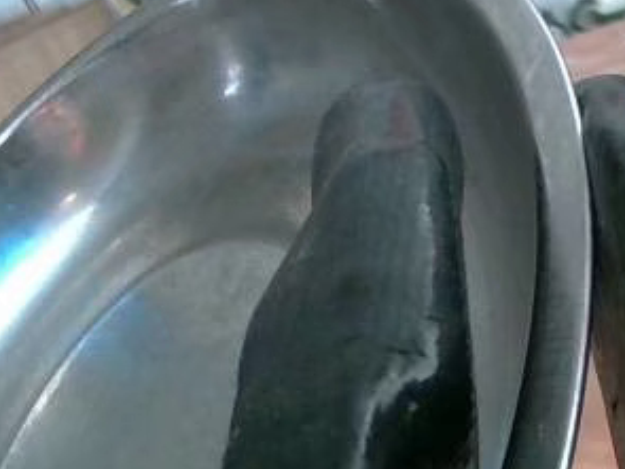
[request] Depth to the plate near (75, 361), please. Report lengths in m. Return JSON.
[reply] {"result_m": 0.203}
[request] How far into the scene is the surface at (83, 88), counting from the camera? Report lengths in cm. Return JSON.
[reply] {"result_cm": 20.2}
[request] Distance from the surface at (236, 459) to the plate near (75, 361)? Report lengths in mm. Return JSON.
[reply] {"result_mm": 146}
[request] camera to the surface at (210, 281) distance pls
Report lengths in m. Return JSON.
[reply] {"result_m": 0.187}
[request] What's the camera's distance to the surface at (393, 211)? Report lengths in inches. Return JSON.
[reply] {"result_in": 2.7}
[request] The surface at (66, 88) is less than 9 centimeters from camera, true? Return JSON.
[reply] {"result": false}
